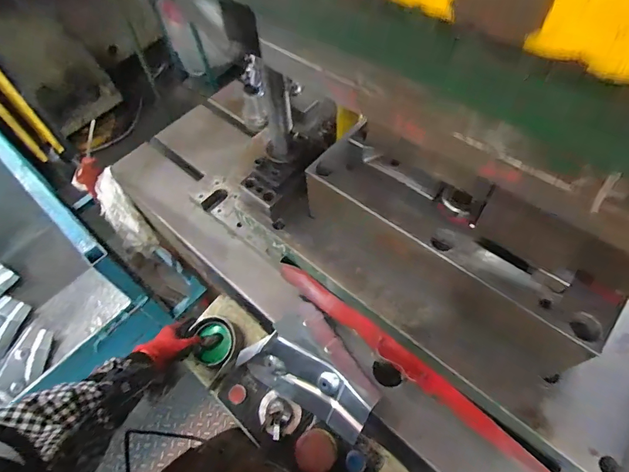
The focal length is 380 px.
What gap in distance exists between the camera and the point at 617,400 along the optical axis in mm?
449

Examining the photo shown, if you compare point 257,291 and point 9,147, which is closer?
point 257,291

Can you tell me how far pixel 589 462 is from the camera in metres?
0.418

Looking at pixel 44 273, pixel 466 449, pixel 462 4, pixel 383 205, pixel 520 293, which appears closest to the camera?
pixel 462 4

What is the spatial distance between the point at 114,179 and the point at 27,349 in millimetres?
584

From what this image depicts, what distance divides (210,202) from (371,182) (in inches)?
15.61

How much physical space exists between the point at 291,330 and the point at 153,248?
0.542 metres

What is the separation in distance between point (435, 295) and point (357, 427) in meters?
0.219

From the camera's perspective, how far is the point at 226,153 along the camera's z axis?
0.872 metres

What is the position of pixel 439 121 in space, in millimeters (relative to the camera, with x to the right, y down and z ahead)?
(83, -77, 257)

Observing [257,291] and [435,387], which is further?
[257,291]

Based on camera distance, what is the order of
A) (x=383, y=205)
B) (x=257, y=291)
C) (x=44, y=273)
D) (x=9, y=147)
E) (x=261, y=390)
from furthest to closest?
(x=44, y=273)
(x=9, y=147)
(x=257, y=291)
(x=261, y=390)
(x=383, y=205)

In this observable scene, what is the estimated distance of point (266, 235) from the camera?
621 mm

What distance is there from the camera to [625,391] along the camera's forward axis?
0.453m

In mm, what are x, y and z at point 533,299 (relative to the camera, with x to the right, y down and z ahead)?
(236, 69, 420)

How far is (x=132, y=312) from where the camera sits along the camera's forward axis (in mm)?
946

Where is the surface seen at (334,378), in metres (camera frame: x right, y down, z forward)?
(0.029, 0.208, 0.555)

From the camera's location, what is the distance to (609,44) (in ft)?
0.459

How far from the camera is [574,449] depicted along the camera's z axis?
42.5cm

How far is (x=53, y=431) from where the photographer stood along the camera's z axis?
355 millimetres

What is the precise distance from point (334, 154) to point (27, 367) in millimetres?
1084

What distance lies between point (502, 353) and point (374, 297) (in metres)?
0.170

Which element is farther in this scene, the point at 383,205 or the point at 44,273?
the point at 44,273
